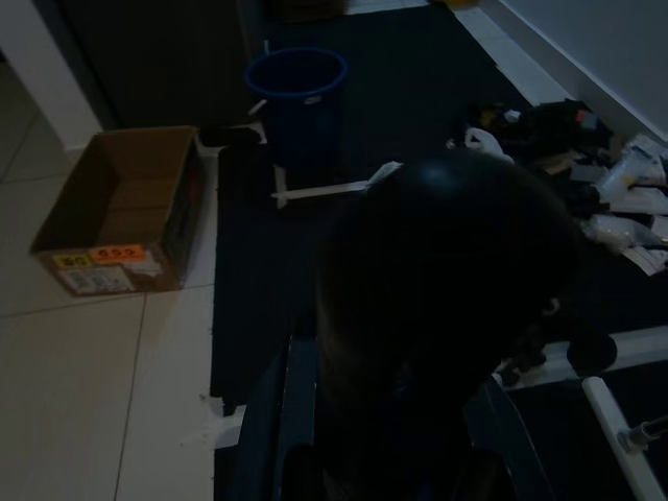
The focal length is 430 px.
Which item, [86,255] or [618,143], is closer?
[86,255]

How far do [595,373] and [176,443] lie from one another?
65.7 cm

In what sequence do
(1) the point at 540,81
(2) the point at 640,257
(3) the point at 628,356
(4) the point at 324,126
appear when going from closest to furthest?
(3) the point at 628,356
(2) the point at 640,257
(4) the point at 324,126
(1) the point at 540,81

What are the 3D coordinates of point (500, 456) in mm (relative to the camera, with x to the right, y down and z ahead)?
(25, 33, 66)

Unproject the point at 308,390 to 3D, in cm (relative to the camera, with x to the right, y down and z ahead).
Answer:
(-0.5, 2.4, 7.0)

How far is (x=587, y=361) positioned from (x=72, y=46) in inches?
47.08

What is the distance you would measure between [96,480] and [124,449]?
0.165 ft

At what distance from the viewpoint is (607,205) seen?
864mm

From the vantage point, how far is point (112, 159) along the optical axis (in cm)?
99.2

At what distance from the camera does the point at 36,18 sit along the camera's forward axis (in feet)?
2.753

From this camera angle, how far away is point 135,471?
61.7 centimetres

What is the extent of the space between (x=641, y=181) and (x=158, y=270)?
1.005 m

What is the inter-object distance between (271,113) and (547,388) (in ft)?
2.415

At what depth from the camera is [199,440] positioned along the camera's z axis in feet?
2.087

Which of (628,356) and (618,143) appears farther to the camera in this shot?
(618,143)

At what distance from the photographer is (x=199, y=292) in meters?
0.820

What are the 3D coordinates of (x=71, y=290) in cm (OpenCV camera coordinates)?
(-51.2, 8.2, 80.4)

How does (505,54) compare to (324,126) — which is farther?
(505,54)

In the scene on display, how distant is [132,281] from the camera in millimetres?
789

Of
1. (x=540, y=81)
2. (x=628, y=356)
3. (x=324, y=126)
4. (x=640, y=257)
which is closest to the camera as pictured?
(x=628, y=356)

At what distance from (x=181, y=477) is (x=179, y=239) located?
0.421 metres

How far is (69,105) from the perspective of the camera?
0.962m

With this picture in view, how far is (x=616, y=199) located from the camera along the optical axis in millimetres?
875
